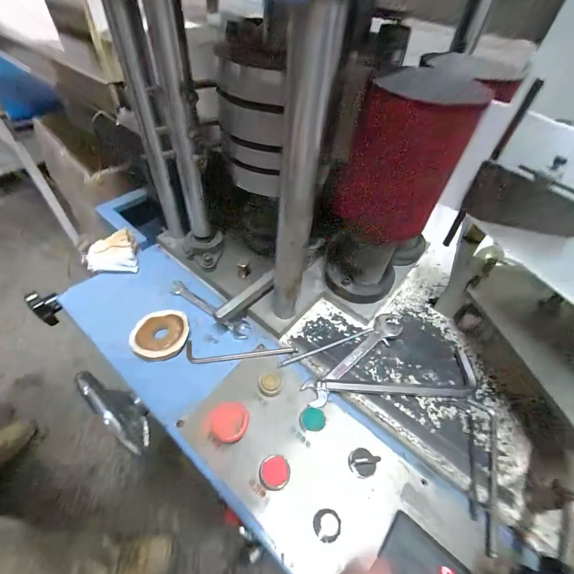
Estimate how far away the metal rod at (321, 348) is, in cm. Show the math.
Opposite edges: (278, 366), (372, 329)
Real span across the view ≈ 13.7 cm
Span in the image = sqrt((372 - 278)^2 + (366 - 329)^2) = 101 px
Focal length ≈ 290 px
Depth = focal length * real span / span in the image = 290 * 13.7 / 101 = 39.3 cm
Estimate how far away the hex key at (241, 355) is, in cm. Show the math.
Opposite edges: (186, 344), (296, 352)
Real span across the view ≈ 14.5 cm
Span in the image = sqrt((296 - 186)^2 + (352 - 344)^2) = 110 px
Depth = focal length * real span / span in the image = 290 * 14.5 / 110 = 38.2 cm
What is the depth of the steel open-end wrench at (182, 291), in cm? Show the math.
Opposite edges: (171, 286), (249, 334)
Real span across the view ≈ 13.3 cm
Span in the image = sqrt((249 - 171)^2 + (334 - 286)^2) = 92 px
Depth = focal length * real span / span in the image = 290 * 13.3 / 92 = 41.9 cm
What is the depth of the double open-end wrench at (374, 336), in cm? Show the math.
Opposite edges: (308, 405), (400, 318)
Real span across the view ≈ 16.8 cm
Span in the image = sqrt((400 - 308)^2 + (405 - 318)^2) = 127 px
Depth = focal length * real span / span in the image = 290 * 16.8 / 127 = 38.4 cm
